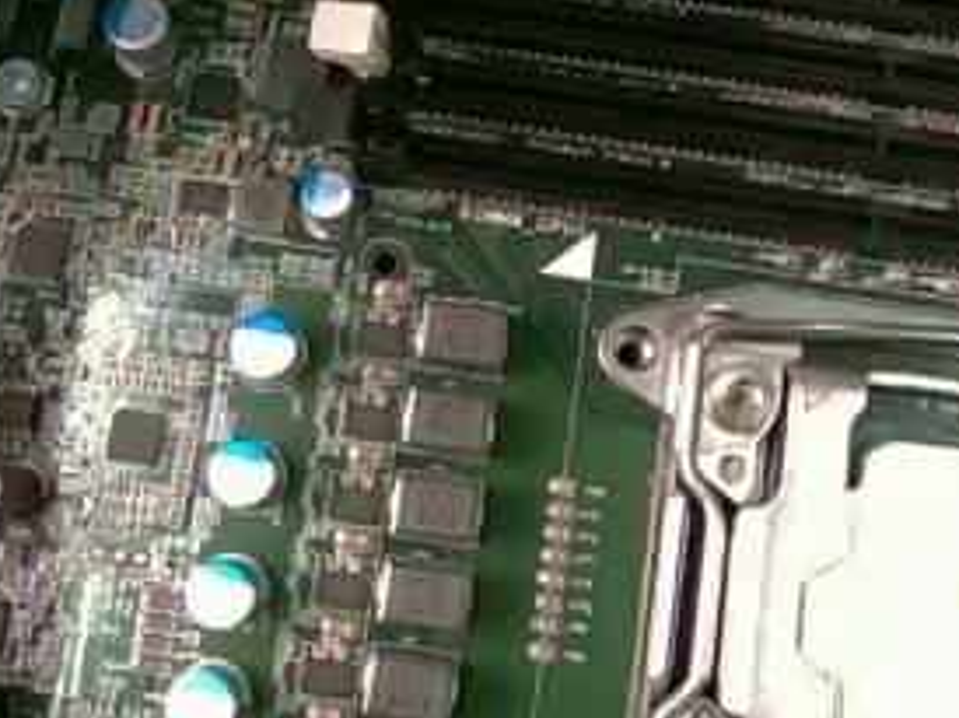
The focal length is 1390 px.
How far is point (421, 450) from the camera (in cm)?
16.5
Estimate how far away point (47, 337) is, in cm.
17.1
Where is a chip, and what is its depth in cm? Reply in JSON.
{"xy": [407, 688], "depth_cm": 15.8}
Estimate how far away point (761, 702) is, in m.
0.16
